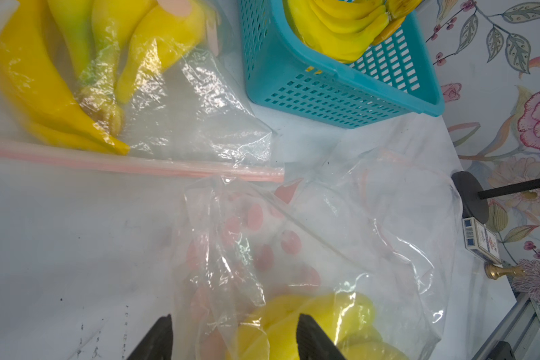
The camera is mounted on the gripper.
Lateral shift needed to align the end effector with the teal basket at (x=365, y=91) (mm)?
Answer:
right 121
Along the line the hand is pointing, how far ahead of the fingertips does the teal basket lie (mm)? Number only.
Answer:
172
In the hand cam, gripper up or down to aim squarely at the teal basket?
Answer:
up
